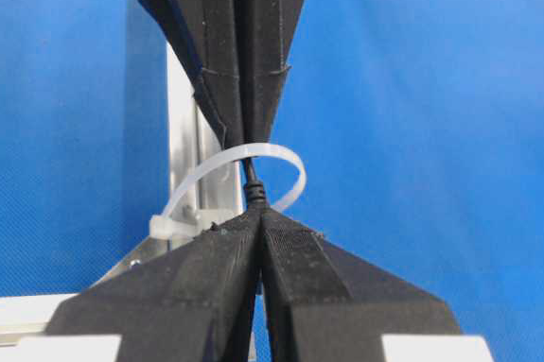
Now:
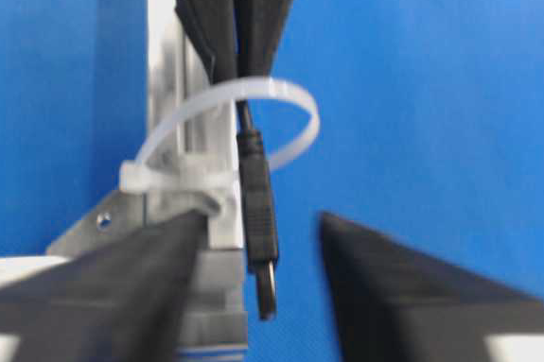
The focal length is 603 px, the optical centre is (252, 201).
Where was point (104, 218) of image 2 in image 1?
[136, 262]
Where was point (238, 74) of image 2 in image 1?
[244, 141]
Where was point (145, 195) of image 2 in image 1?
[169, 241]
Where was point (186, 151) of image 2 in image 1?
[201, 208]
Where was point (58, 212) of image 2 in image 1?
[93, 263]
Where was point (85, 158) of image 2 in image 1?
[116, 221]
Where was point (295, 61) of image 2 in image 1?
[286, 144]
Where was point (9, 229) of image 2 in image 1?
[54, 277]
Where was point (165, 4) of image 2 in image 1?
[181, 98]
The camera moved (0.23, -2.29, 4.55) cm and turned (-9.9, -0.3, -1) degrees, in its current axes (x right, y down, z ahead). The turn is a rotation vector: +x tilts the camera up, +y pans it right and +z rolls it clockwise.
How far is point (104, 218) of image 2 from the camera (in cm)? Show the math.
Match in image 1: (136, 262)
Lens distortion: small
Corrected for the turn = (136, 262) rotated by (9.9, 0.3, 1) degrees = (139, 156)
Disparity in y = 156 - 218 = -62 px
Pixels from centre = 156 - 201 = -45 px
Depth = (focal length × move down - pixels from centre × move ahead) / disparity = (603 × (-2.29) - (-45) × 4.55) / (-62) = (-1380.87 - (-204.75)) / (-62) = -1176.12 / (-62) = 19.0 cm
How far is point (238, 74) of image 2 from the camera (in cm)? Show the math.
Match in image 1: (244, 141)
Lens distortion: small
Corrected for the turn = (244, 141) rotated by (9.9, 0.3, 1) degrees = (249, 33)
Disparity in y = 33 - 74 = -41 px
Pixels from centre = 33 - 201 = -168 px
Depth = (focal length × move down - pixels from centre × move ahead) / disparity = (603 × (-2.29) - (-168) × 4.55) / (-41) = (-1380.87 - (-764.4)) / (-41) = -616.47 / (-41) = 15.0 cm
